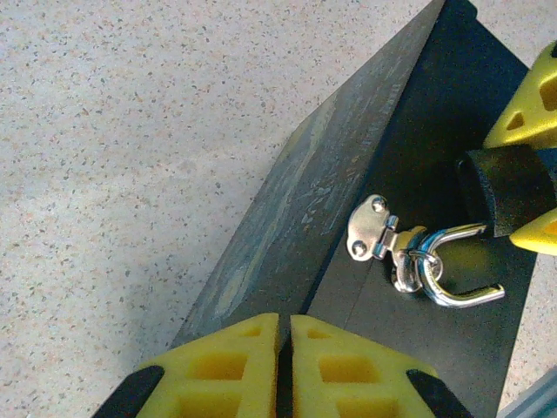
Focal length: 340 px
distance the point at column 456, row 227 and the point at column 301, row 263
Options: 0.054 meters | 0.027 meters
Answer: 0.054 meters
distance the point at column 116, row 269 and the point at column 507, row 165
Options: 0.242 meters | 0.451 meters | 0.841 meters
Answer: 0.242 meters
distance the point at column 228, row 116 and the point at column 289, row 232
Options: 0.179 meters | 0.353 meters
Answer: 0.179 meters
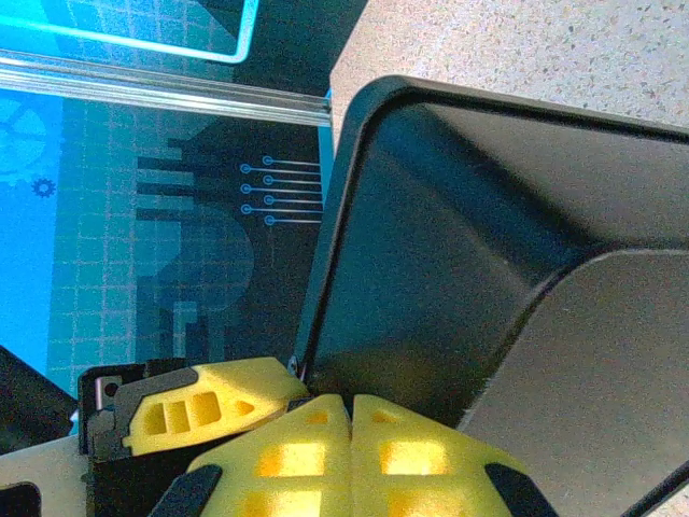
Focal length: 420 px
distance the point at column 394, row 58 and the point at column 267, row 444
Options: 0.497 meters | 0.339 meters | 0.231 meters | 0.728 meters
Answer: 0.497 meters
distance the point at column 92, row 17 and the point at column 431, row 340
Options: 1.166 meters | 0.683 meters | 1.990 meters | 0.400 meters
Answer: 0.683 meters
distance the point at column 568, row 217 and the point at column 148, row 113
Options: 0.156 meters | 1.663 meters | 0.344 meters | 0.756 meters
Answer: 0.756 meters
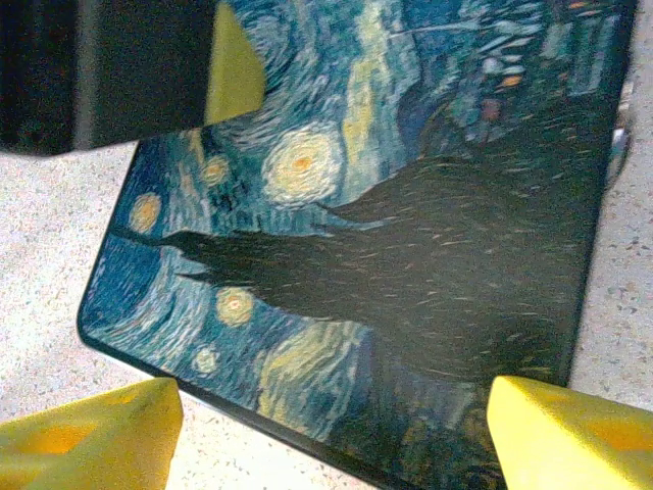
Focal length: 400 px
distance the point at column 441, row 124 and the point at column 114, row 117
Options: 0.213 meters | 0.093 meters | 0.062 meters | 0.141 meters
Answer: 0.093 meters
distance the point at column 121, row 65 and the point at column 607, row 438
Options: 0.137 meters | 0.074 meters
Answer: 0.137 meters
distance the point at column 567, row 32 and the point at column 420, row 98
Options: 0.021 meters | 0.089 meters | 0.043 meters
Answer: 0.043 meters
